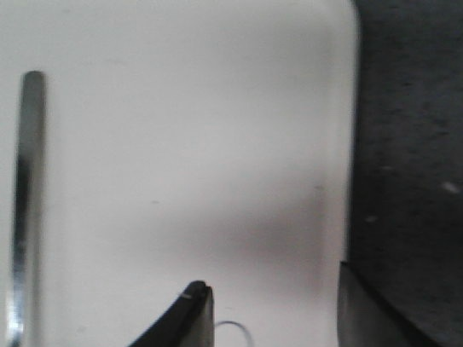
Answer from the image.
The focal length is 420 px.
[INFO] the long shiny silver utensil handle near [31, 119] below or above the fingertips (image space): Above.
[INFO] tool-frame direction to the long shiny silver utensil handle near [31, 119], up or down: Up.
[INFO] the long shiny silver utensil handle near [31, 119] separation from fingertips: 14.7 centimetres.
